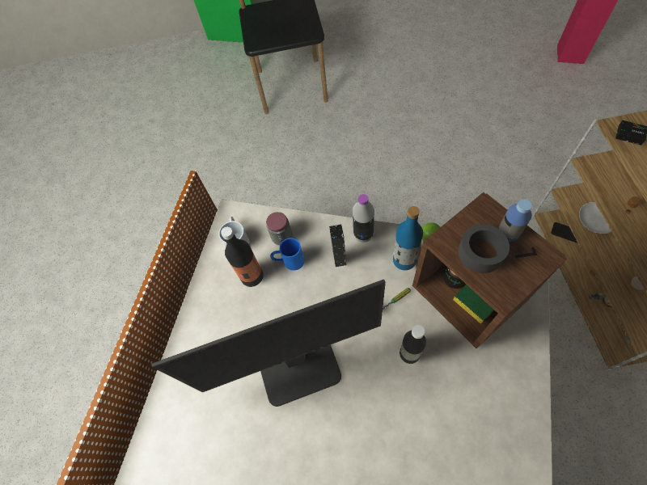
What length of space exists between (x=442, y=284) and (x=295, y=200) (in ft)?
4.107

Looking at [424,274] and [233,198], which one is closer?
[424,274]

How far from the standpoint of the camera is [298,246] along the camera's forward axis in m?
1.410

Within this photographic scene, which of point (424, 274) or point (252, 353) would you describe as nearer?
point (252, 353)

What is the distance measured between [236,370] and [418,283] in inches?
23.46

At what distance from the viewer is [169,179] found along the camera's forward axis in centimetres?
257.6

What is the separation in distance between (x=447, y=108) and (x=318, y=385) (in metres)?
2.007

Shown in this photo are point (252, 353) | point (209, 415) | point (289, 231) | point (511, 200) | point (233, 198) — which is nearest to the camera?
point (252, 353)

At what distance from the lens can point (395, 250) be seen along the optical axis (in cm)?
134.8

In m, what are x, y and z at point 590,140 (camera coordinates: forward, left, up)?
(2.457, -1.498, 0.573)

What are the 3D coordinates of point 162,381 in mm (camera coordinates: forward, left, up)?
(1307, 478, -413)

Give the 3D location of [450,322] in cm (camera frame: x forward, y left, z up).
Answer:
(131.7, -38.0, -24.2)

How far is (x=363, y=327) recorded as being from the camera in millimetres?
1158

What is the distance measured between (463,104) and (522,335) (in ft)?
5.852

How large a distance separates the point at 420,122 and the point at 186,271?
5.660 ft

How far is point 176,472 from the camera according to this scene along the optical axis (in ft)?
3.901

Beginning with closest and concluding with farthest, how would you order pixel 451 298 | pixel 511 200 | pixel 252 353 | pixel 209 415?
1. pixel 252 353
2. pixel 209 415
3. pixel 451 298
4. pixel 511 200

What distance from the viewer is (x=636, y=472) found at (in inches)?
67.29

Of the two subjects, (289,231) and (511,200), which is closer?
(289,231)

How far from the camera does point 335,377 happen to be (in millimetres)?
1261

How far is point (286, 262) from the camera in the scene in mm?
1394

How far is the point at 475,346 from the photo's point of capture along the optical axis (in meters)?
1.270

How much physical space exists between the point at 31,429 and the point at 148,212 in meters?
1.174
